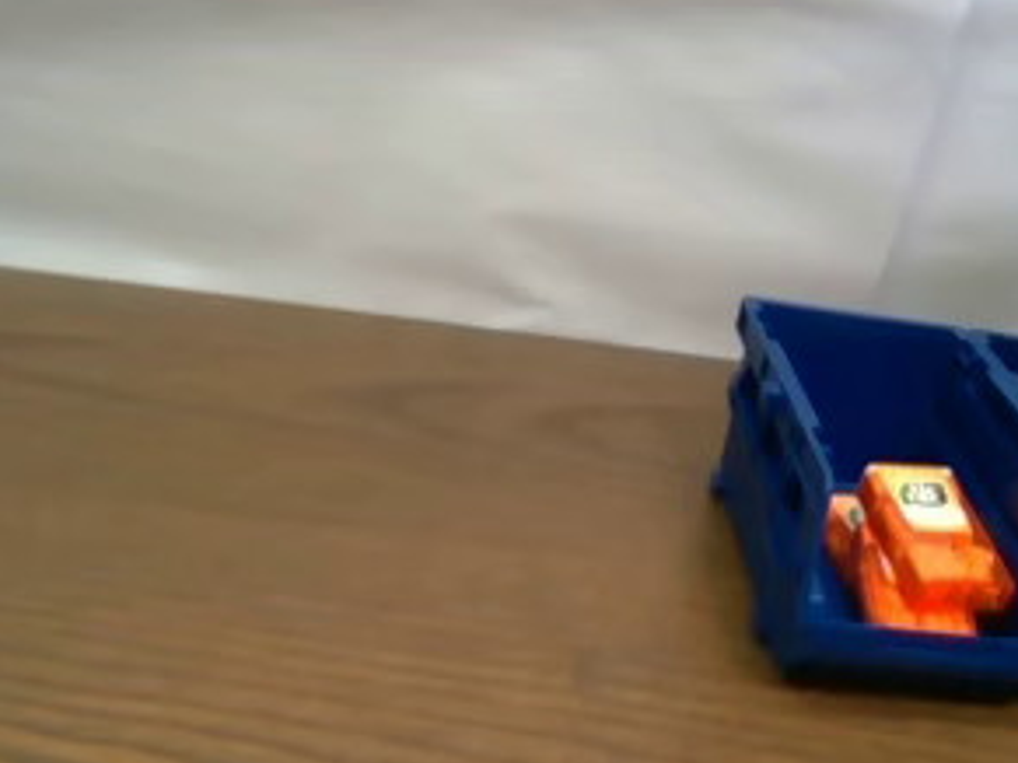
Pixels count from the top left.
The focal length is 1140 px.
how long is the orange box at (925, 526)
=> Based on the photo, the length of the orange box at (925, 526) is estimated at 6.0 centimeters.
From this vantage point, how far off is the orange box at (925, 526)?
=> The range from the camera to the orange box at (925, 526) is 40.2 centimeters.
